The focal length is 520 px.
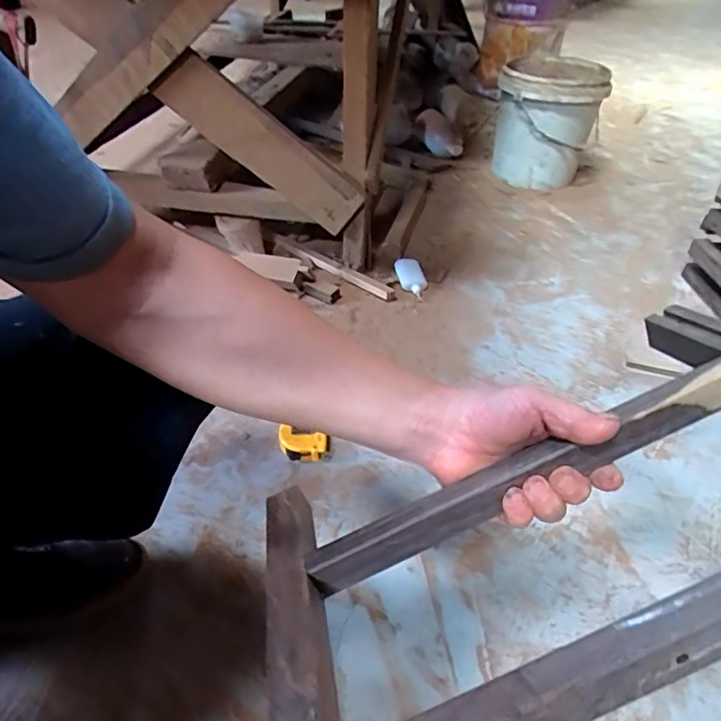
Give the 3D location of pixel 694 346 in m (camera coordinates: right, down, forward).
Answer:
(0.257, -0.011, 0.399)

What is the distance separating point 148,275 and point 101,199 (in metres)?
0.052

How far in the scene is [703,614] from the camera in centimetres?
23.0

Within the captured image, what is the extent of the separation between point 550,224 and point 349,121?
2.082 ft

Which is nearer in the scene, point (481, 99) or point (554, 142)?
point (554, 142)

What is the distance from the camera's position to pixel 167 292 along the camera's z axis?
1.056 ft

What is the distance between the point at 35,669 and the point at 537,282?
38.42 inches

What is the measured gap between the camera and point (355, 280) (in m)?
0.995

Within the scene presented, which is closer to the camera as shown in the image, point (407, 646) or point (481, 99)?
point (407, 646)

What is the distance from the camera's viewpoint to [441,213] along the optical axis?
126.0cm

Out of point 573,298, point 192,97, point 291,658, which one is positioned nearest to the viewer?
point 291,658

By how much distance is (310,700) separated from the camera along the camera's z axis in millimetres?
270

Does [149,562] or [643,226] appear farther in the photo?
[643,226]

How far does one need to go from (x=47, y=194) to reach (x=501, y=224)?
3.647 ft

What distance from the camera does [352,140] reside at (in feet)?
2.659

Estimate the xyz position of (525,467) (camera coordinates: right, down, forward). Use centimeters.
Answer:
(11.3, 7.3, 35.5)

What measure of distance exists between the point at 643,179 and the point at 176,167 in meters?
1.238

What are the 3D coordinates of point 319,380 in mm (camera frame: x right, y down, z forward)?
(-27, 13, 343)

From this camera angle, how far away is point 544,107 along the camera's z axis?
1241 millimetres

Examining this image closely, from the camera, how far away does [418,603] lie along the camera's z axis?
57.1cm

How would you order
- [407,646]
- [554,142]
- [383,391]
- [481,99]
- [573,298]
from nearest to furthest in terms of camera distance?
1. [383,391]
2. [407,646]
3. [573,298]
4. [554,142]
5. [481,99]

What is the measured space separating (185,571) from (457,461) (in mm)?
382

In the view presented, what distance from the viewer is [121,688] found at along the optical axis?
499 mm
